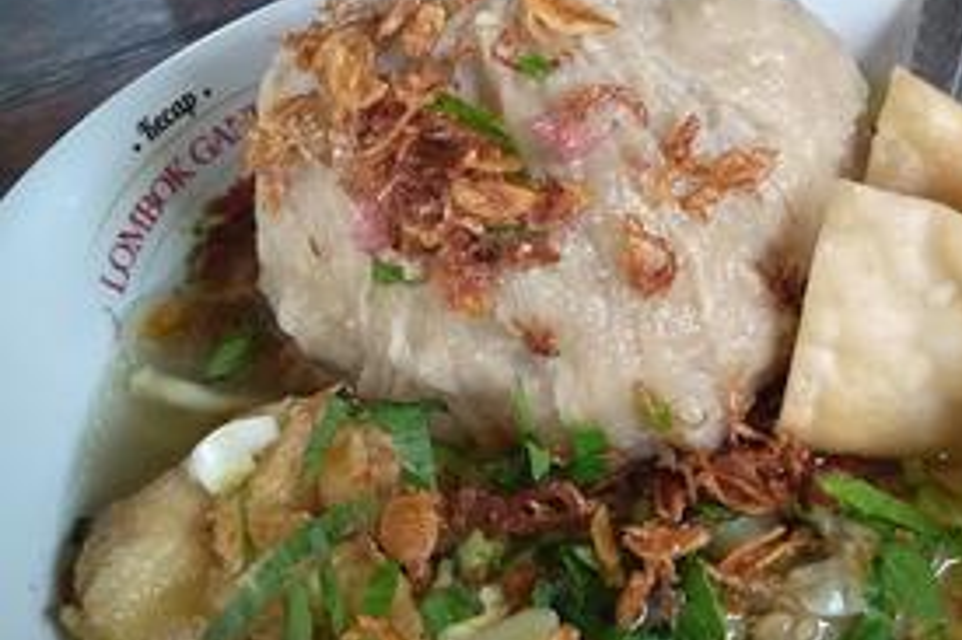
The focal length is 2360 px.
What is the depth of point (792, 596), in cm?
38.6
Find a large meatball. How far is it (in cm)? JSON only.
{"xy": [554, 176], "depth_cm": 39.4}
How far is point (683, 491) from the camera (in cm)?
39.6
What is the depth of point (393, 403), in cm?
40.5
